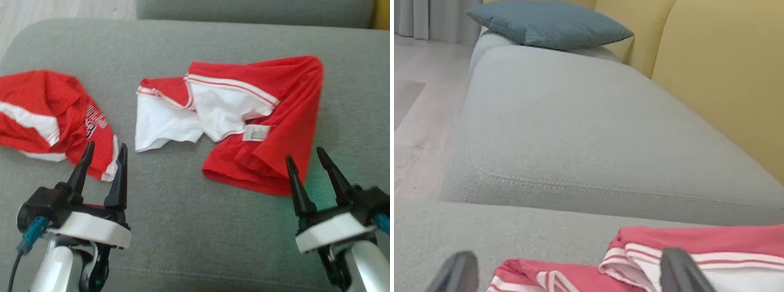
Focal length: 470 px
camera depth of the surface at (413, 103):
199.8 centimetres
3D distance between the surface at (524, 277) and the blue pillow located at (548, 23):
149.2 centimetres
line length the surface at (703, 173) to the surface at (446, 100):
163.8 centimetres
